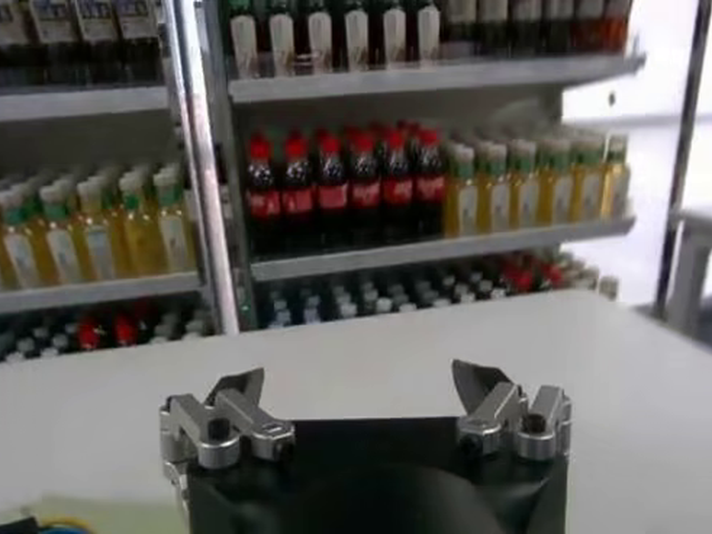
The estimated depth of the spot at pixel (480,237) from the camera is 1.064 meters.
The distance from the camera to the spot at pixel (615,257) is 1.822 meters.
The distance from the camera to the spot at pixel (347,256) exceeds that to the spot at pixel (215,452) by 0.860 meters.
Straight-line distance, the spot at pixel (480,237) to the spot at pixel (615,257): 1.036 meters.
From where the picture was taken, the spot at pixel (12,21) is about 0.851 meters away.
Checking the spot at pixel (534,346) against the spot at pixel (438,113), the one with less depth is the spot at pixel (534,346).
